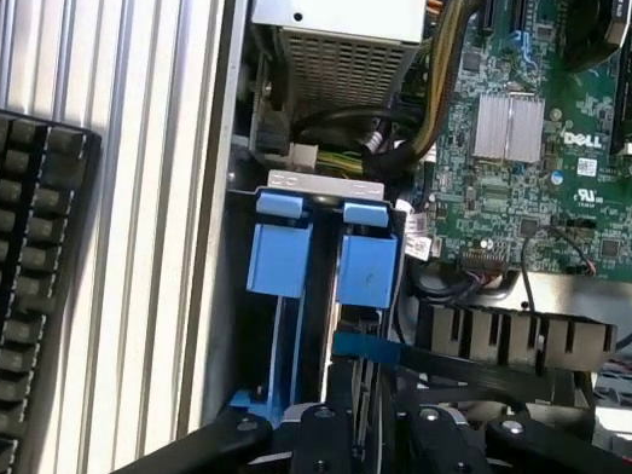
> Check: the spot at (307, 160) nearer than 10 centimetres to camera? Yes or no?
no
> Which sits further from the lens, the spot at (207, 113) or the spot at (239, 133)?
the spot at (207, 113)
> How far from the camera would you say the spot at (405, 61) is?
18.9 centimetres
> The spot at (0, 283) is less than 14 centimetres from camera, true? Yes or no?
no
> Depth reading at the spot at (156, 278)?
34.5 centimetres
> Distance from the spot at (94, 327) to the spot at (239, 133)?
22.6 centimetres
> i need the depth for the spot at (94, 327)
34.4 centimetres
